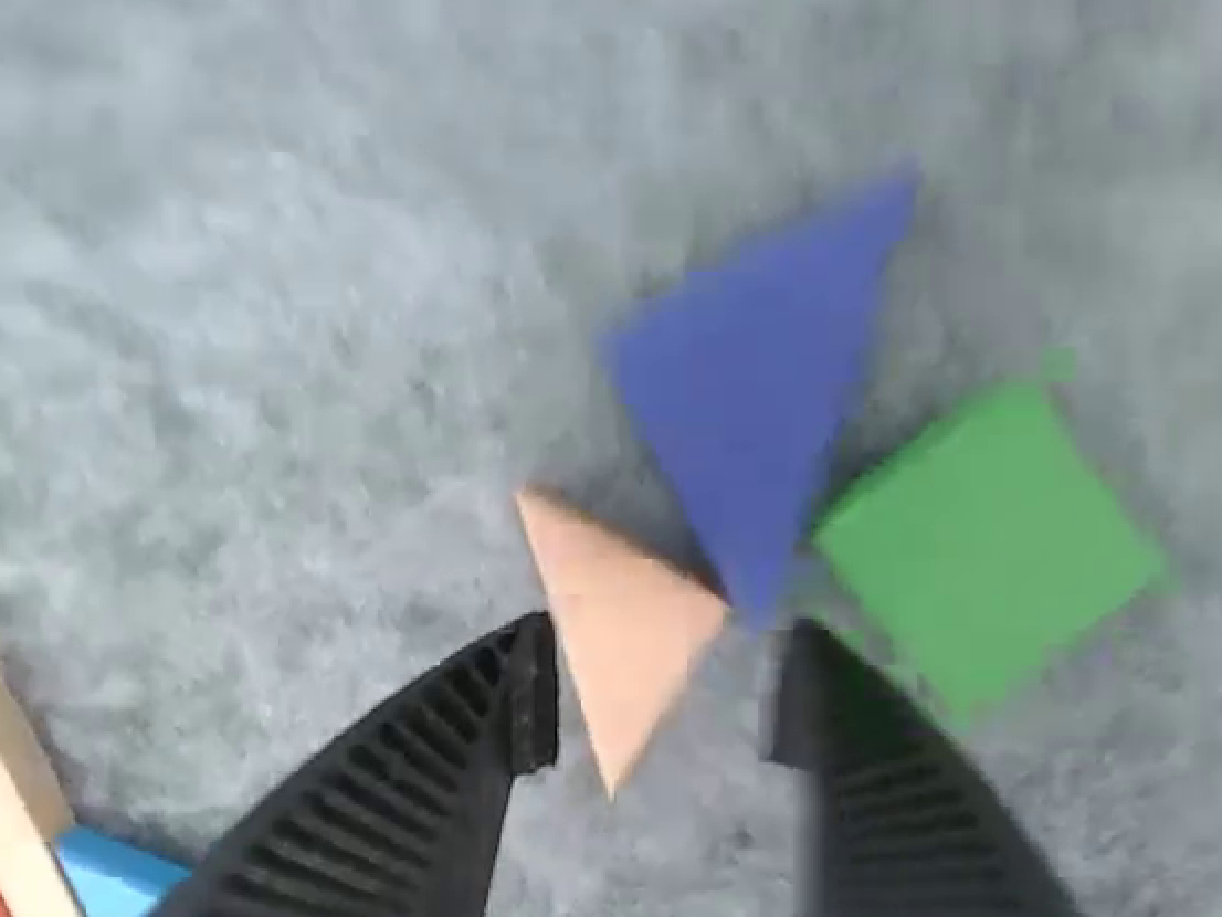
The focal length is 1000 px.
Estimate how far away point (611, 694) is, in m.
0.151
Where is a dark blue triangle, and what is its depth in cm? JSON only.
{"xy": [763, 398], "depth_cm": 14.1}
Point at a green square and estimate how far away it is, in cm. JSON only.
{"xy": [986, 544], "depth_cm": 13.9}
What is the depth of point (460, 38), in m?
0.138
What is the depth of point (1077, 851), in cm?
15.7
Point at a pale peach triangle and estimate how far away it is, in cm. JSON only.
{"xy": [622, 624], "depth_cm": 14.9}
